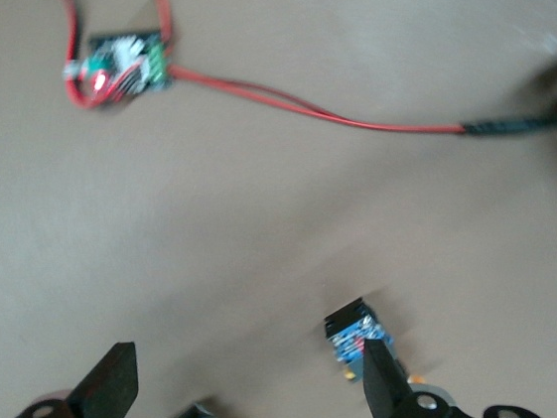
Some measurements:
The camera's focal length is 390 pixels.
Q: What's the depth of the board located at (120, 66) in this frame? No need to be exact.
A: 235 mm
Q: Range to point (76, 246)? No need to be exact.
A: 276 mm
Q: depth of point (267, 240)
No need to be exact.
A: 269 mm
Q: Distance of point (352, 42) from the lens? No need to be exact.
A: 237 mm
